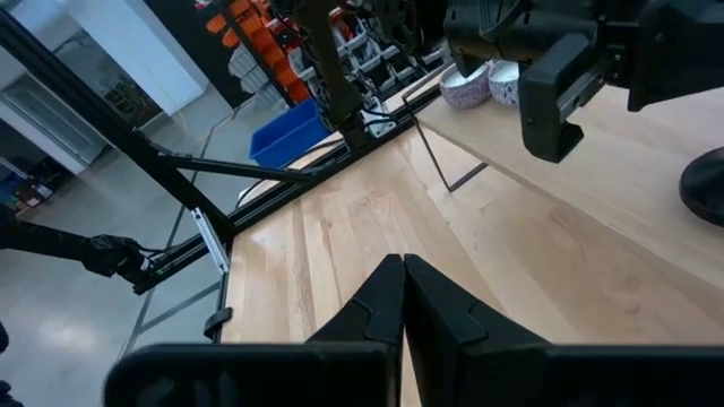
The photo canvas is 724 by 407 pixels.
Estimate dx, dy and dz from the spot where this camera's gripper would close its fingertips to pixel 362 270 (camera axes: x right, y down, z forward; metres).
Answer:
(-0.011, 0.078, 0.448)

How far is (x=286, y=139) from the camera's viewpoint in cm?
248.3

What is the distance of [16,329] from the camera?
3869mm

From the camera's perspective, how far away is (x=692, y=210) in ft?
0.737

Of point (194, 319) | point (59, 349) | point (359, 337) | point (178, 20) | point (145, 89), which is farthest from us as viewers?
point (145, 89)

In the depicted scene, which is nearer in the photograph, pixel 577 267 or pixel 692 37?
pixel 692 37

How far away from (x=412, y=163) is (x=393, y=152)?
0.075 metres

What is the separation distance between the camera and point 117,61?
15.635 feet

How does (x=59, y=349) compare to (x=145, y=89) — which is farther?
(x=145, y=89)

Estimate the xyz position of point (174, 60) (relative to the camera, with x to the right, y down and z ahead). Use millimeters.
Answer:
(-2598, -2024, 5003)

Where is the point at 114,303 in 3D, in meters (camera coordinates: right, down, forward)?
(-2.158, 0.839, 3.146)

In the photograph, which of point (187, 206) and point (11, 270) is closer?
point (187, 206)

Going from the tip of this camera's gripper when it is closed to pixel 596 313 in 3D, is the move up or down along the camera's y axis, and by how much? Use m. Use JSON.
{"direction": "down", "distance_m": 0.085}

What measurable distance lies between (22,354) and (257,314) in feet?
13.843

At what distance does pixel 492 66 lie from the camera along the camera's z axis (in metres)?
0.404

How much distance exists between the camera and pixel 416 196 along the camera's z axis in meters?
0.612

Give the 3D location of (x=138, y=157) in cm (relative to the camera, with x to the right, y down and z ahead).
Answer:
(-43.1, -9.5, 69.7)

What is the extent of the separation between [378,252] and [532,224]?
0.730 feet

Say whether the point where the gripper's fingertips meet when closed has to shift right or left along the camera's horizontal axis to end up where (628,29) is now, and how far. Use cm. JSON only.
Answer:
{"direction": "right", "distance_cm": 11.4}

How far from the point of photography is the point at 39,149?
512.8 centimetres

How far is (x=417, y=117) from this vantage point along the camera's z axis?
485 mm

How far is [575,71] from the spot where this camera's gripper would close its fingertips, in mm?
130

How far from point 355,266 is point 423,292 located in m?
0.497

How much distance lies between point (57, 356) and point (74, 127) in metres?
3.712

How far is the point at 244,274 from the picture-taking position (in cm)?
71.5

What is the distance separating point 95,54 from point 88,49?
89 millimetres

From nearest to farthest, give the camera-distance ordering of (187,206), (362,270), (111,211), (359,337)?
(359,337), (362,270), (187,206), (111,211)
